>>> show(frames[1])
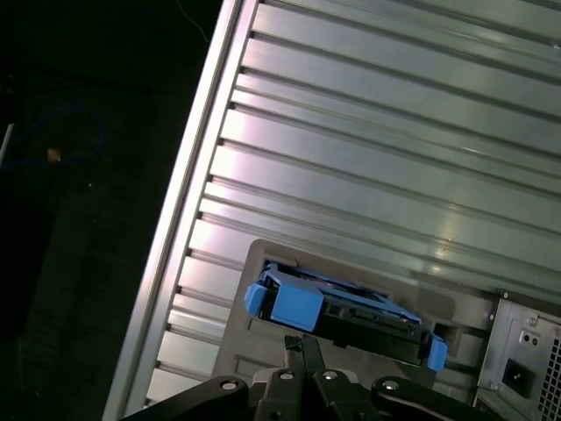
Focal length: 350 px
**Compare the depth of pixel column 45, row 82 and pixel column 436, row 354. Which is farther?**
Pixel column 45, row 82

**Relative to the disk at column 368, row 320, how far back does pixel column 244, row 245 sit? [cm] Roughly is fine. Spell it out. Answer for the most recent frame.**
Sixteen centimetres

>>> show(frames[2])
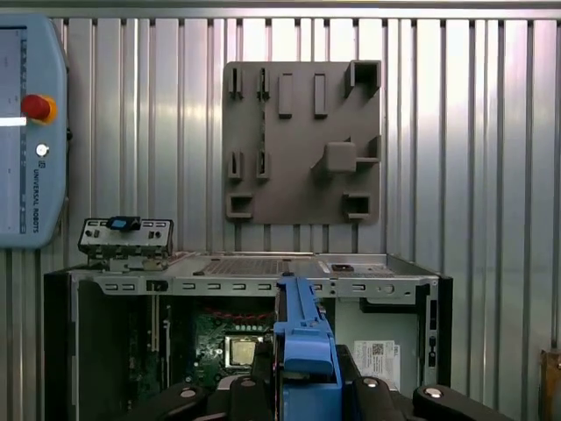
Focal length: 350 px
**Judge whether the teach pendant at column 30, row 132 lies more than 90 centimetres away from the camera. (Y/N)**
N

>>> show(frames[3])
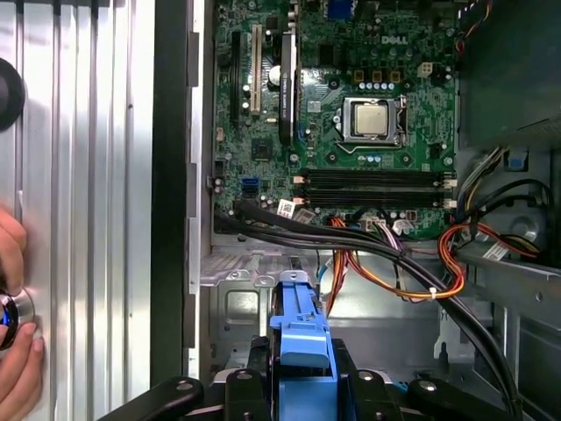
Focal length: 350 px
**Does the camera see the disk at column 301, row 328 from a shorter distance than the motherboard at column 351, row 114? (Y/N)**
Y

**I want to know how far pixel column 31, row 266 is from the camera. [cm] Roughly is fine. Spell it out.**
Thirty-seven centimetres

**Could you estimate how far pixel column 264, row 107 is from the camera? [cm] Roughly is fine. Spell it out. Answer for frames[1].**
Thirty-six centimetres

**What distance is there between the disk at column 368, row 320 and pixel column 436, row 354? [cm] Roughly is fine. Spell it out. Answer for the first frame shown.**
Four centimetres

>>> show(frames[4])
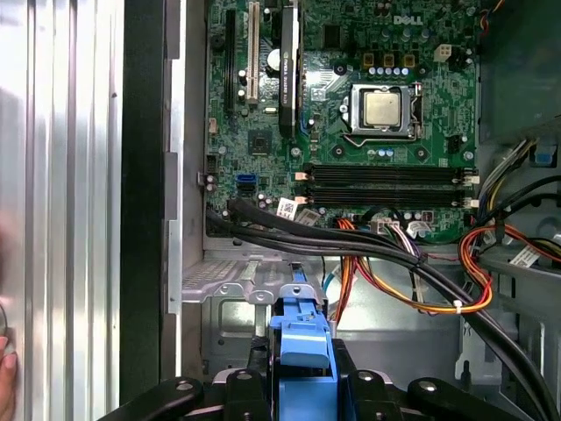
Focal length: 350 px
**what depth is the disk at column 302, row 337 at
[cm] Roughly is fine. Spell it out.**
Thirteen centimetres

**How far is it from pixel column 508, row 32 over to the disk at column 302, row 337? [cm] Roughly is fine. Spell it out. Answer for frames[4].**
Thirty-one centimetres

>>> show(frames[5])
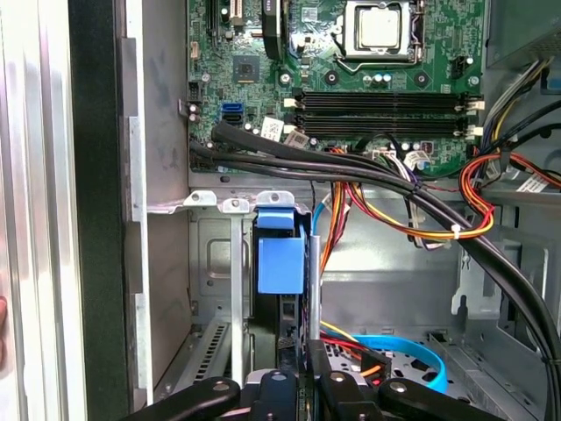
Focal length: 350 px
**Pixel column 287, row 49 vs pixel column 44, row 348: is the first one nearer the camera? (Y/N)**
Y

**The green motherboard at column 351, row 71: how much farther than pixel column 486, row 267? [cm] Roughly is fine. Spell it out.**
Seven centimetres

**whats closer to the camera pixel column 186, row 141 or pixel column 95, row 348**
Pixel column 95, row 348

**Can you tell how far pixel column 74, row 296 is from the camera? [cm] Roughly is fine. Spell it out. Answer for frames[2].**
Thirty-one centimetres

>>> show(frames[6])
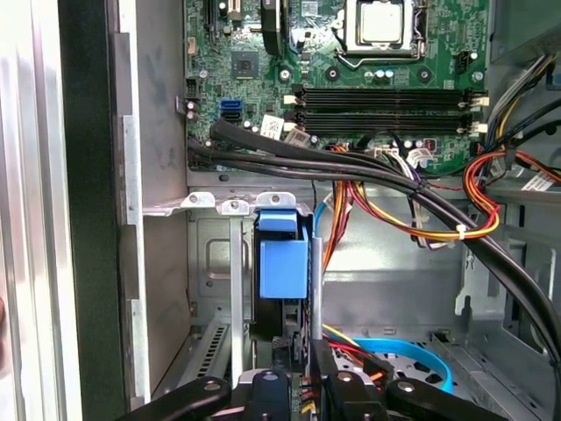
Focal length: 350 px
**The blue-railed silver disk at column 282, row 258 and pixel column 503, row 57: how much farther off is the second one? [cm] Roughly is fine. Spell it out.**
Twelve centimetres

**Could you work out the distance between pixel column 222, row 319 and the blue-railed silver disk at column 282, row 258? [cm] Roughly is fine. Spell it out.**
Eighteen centimetres

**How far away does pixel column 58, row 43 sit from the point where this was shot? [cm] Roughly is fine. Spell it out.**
Thirteen centimetres

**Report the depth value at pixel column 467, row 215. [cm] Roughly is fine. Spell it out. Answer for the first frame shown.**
Thirty-six centimetres

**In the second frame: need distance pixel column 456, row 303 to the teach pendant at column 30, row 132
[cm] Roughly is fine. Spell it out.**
Sixty centimetres

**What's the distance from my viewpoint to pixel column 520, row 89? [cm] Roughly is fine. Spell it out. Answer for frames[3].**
Twenty-seven centimetres

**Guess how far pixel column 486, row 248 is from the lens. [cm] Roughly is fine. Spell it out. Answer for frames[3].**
Thirty-two centimetres

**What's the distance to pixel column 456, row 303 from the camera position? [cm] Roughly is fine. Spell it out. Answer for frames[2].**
Forty-eight centimetres

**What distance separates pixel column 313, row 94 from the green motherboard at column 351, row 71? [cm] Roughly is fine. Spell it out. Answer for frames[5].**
Four centimetres

